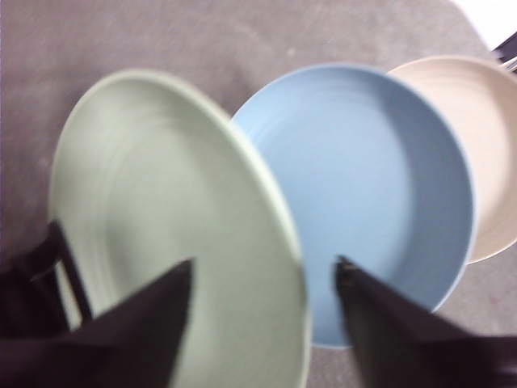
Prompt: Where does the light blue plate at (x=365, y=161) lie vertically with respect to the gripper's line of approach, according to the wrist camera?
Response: up by 0.002 meters

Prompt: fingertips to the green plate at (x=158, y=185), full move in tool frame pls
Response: left by 0.056 meters, up by 0.008 meters, forward by 0.069 meters

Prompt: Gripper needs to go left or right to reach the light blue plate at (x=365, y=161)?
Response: right

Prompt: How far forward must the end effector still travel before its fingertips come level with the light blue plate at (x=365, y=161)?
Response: approximately 0.139 meters

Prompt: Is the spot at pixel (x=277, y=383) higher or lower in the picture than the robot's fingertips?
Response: lower

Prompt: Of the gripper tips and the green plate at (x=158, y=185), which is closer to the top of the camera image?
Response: the green plate at (x=158, y=185)

